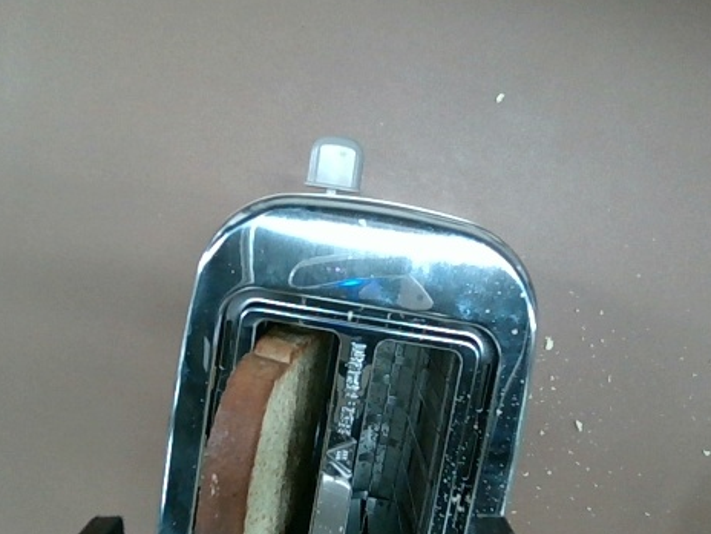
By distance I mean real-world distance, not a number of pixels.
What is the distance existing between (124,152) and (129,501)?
0.261 metres

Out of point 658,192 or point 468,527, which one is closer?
point 468,527

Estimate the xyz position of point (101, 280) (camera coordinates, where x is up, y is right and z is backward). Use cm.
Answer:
(-1.0, -18.6, -42.9)

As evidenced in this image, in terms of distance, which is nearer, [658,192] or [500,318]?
[500,318]

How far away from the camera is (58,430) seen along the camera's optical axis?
435 millimetres

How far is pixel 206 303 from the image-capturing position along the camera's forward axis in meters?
0.247

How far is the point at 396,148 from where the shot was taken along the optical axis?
0.425m

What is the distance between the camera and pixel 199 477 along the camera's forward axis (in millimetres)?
249

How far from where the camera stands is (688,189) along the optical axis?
42.7 centimetres

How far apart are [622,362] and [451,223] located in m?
0.257

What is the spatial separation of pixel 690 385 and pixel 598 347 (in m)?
0.074

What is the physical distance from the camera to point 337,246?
0.244 m

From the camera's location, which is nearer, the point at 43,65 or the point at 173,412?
the point at 173,412

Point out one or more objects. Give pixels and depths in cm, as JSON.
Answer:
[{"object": "slice", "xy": [256, 465], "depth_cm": 21.0}]

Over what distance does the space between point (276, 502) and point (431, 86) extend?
0.297 meters

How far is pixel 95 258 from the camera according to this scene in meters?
0.428

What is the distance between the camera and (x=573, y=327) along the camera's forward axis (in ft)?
1.419

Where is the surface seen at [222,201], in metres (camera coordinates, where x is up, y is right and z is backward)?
(0.046, -0.095, -0.426)
